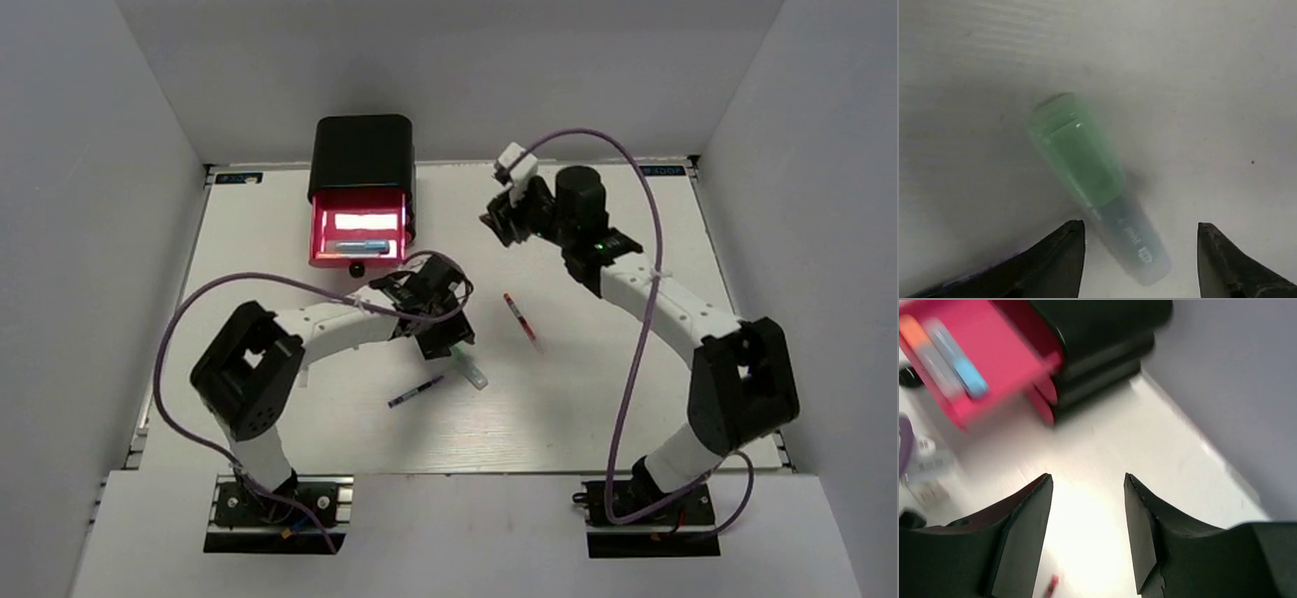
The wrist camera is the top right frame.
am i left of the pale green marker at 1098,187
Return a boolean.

false

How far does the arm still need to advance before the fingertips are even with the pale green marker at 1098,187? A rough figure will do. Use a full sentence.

Along the gripper's pointing direction, the pale green marker at 1098,187 lies ahead of the fingertips by 2 centimeters.

